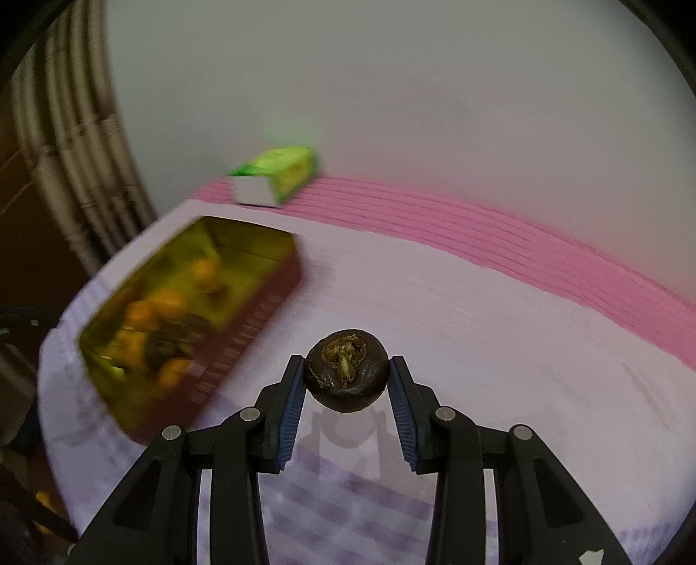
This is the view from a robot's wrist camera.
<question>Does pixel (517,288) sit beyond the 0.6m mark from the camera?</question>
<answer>no</answer>
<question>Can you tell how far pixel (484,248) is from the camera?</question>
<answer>0.301m</answer>
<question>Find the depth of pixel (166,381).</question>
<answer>0.175m</answer>
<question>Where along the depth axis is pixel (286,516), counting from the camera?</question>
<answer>0.129m</answer>
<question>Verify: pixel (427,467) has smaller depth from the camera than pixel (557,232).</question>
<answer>yes</answer>
